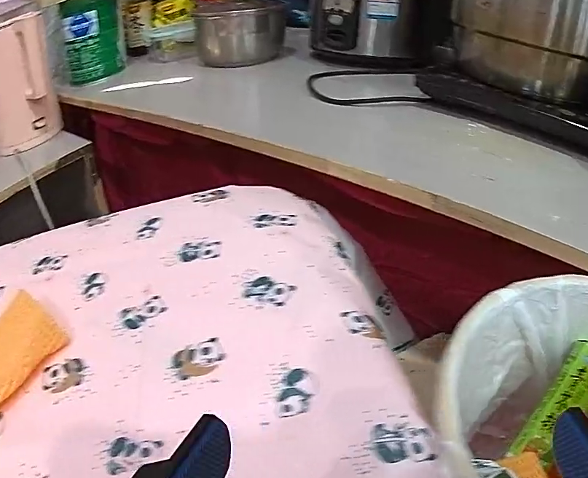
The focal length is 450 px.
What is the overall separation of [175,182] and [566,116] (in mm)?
583

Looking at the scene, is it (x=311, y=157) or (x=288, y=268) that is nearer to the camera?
(x=288, y=268)

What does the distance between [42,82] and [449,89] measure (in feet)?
2.18

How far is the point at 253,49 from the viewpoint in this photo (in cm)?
76.2

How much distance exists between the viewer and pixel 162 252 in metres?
0.37

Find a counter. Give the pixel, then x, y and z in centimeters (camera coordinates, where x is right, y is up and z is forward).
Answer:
(424,157), at (12.9, 8.4, 43.4)

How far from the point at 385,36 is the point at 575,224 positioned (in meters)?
0.49

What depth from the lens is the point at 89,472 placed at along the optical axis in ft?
0.70

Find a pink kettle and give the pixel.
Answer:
(20, 81)

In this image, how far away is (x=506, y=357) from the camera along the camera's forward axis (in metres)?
0.32

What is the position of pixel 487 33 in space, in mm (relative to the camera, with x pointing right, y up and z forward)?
(226, 265, 481)

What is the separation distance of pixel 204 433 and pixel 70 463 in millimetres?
184

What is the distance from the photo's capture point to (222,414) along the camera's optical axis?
24.3 centimetres

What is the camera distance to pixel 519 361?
32.8 cm

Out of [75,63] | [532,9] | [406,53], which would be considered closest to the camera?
[532,9]

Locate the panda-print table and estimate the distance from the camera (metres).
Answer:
[240,341], 0.287 metres

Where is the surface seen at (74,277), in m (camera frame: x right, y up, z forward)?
(-0.194, -0.028, 0.360)

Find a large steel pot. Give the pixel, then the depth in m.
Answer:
(554,12), 0.409 m

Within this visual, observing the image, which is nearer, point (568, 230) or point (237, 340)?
point (237, 340)

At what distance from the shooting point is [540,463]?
0.898ft

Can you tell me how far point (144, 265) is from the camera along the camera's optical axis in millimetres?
362
